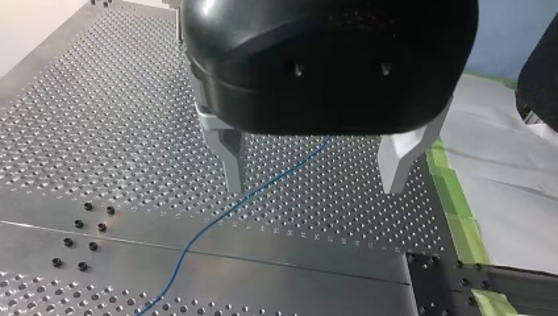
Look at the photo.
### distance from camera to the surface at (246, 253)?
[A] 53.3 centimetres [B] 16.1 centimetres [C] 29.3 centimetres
[A]

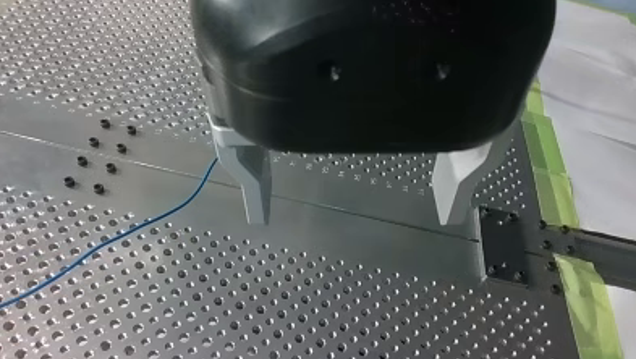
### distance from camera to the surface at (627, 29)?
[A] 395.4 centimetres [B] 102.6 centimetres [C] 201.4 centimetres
[B]

